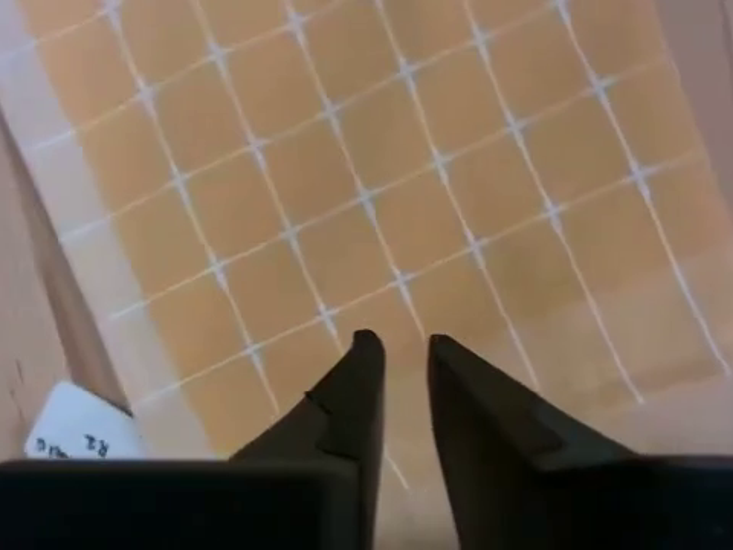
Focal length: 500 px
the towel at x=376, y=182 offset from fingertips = 0.9 centimetres to the left, then 2.2 centimetres up, then 9.1 centimetres forward
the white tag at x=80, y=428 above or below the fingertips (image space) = below
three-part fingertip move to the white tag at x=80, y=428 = 12.6 centimetres to the left, then 7.0 centimetres down, then 6.5 centimetres forward
